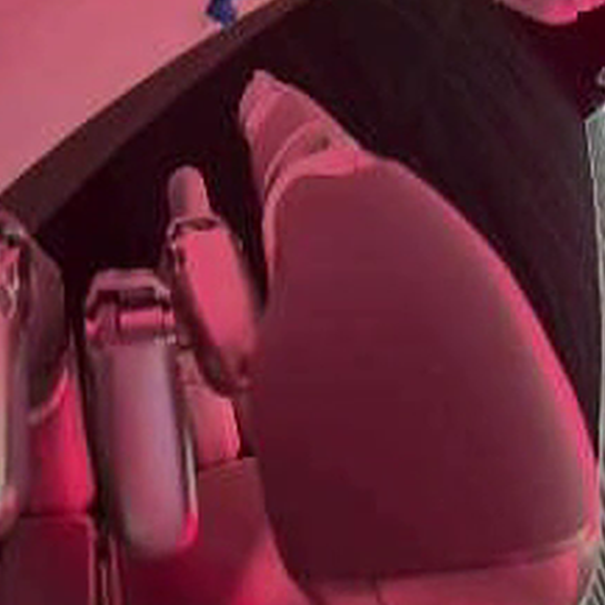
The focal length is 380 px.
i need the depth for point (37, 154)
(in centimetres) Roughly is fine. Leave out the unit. 19
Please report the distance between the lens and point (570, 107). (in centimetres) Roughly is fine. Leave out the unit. 200
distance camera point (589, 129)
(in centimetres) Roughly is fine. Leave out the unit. 205
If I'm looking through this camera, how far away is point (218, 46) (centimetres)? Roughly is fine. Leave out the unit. 35
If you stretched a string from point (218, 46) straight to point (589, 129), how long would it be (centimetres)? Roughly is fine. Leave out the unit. 279
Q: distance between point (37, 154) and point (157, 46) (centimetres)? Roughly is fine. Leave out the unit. 11
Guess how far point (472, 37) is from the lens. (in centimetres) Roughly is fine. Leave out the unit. 147
